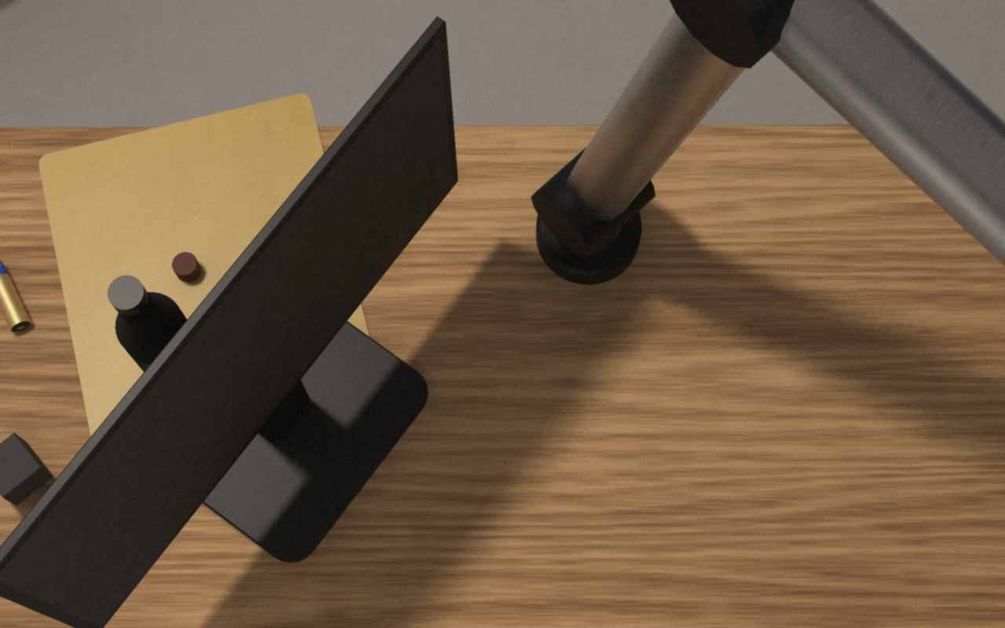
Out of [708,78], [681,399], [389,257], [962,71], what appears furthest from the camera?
[962,71]

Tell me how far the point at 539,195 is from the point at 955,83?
0.593m

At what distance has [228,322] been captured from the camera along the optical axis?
1.174 m

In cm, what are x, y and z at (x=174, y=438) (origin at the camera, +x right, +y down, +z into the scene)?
(-24.8, 9.4, 123.0)

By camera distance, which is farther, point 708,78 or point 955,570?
point 955,570

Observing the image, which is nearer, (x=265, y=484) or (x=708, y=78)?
(x=708, y=78)

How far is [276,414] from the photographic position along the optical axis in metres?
1.477

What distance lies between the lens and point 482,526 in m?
1.522

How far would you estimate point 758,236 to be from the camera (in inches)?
63.19

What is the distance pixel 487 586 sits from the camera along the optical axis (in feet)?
4.940

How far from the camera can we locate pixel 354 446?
1532mm

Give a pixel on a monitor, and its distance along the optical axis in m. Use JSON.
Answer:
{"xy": [259, 374], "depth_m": 1.319}

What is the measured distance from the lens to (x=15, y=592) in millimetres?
1133

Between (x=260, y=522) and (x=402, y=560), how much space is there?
0.137m

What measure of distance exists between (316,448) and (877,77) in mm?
771

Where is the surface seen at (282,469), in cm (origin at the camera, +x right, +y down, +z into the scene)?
(-20.6, 14.5, 152.6)

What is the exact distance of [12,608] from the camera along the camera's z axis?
1501 mm

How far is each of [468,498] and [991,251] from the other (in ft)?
2.286
